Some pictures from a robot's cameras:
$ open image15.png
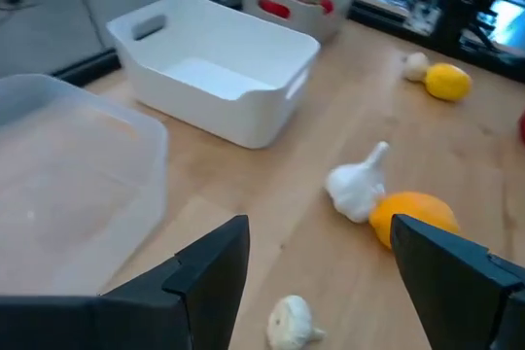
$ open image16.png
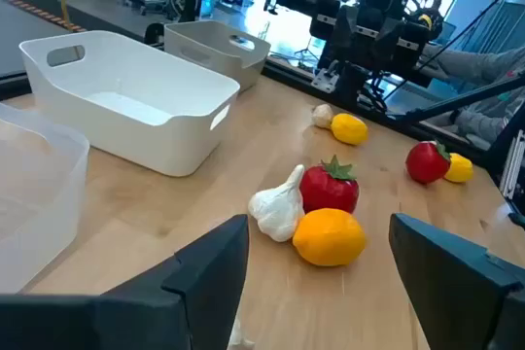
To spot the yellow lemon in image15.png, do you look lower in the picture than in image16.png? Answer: No.
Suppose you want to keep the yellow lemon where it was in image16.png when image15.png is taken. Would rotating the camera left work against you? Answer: Yes.
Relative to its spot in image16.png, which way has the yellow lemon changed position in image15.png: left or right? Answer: Right.
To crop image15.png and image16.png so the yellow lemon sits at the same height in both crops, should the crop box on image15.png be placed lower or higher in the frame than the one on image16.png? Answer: Higher.
